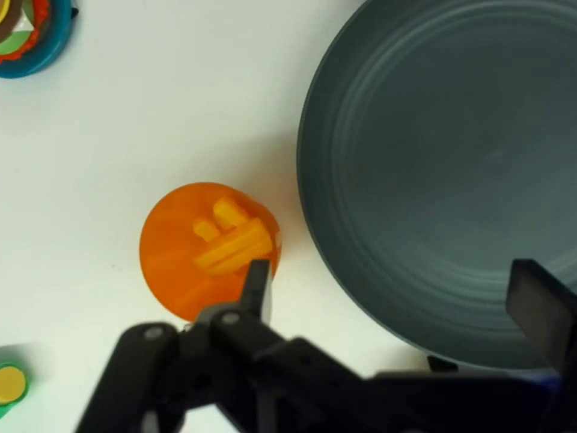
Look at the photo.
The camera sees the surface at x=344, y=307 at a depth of 30.8 cm.
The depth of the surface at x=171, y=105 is 32.1 cm.
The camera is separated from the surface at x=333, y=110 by 27.5 cm.
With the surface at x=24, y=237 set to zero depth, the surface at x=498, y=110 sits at -7.6 cm.
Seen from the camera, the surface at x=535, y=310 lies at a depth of 13.9 cm.
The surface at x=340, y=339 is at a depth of 31.1 cm.
